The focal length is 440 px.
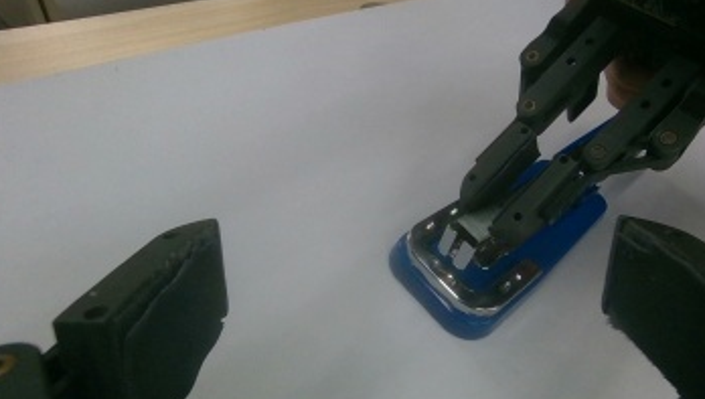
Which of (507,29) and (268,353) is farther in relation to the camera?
(507,29)

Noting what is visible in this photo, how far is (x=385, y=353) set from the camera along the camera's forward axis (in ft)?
0.577

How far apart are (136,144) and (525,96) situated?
193 millimetres

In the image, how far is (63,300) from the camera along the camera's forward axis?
0.172 metres

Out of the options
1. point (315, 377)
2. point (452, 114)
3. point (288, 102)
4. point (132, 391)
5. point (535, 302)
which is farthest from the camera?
point (452, 114)

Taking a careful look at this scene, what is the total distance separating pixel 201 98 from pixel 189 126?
28 mm

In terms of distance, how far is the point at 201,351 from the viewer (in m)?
0.083

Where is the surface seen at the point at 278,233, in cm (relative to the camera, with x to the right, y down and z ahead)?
(-3.5, 1.6, 21.0)

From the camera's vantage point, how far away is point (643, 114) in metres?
0.155

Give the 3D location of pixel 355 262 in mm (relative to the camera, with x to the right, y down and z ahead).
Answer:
(2, 29, 204)

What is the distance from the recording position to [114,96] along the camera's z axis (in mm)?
260

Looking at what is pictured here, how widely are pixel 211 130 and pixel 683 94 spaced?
22.2 centimetres

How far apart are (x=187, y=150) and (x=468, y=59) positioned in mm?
240

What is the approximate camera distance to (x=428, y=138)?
10.96 inches

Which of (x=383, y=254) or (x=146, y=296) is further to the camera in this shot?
(x=383, y=254)

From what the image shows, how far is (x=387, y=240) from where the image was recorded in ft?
0.711

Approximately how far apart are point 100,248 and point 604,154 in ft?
0.675

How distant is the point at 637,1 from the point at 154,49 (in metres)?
0.314

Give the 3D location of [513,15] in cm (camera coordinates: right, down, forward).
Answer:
(16.5, -18.9, 44.7)

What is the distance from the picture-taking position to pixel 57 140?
0.752 feet

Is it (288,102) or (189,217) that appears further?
(288,102)

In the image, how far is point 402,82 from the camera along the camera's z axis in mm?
321

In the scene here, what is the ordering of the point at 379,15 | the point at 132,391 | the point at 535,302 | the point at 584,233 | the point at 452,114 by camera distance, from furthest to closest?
1. the point at 379,15
2. the point at 452,114
3. the point at 584,233
4. the point at 535,302
5. the point at 132,391
